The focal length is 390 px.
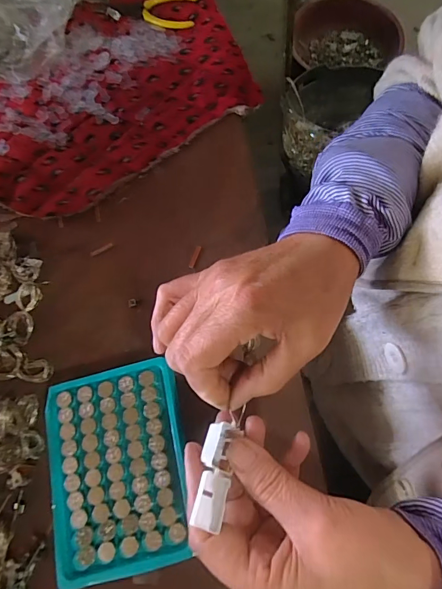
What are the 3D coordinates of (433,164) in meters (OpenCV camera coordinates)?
(0.156, -0.096, 0.267)

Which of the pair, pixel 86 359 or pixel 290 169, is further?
pixel 290 169

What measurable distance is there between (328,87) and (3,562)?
3.811 ft

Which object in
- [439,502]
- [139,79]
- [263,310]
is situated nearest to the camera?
[263,310]

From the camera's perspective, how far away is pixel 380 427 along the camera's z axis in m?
0.344

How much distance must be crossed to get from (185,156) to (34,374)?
9.65 inches

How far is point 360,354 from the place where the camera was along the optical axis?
34.7 cm

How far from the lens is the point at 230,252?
37.0 centimetres

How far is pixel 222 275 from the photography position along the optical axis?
227mm

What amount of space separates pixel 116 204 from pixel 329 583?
0.337 meters

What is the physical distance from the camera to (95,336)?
0.362m

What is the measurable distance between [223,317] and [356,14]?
1625 millimetres

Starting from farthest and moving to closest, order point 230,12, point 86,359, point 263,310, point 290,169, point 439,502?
point 290,169 > point 230,12 > point 86,359 > point 439,502 > point 263,310

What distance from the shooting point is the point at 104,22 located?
452 millimetres

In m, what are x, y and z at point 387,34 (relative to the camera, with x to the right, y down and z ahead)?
(0.663, -1.043, 1.425)

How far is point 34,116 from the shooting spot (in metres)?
0.427

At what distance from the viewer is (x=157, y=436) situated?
299 mm

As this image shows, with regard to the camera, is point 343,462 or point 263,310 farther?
point 343,462

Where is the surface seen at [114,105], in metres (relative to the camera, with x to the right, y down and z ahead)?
(-0.114, -0.208, 0.419)

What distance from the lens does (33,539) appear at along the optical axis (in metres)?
0.323

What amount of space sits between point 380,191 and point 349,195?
0.074ft

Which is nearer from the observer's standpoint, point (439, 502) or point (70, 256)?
point (439, 502)

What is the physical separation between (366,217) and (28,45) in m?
0.422
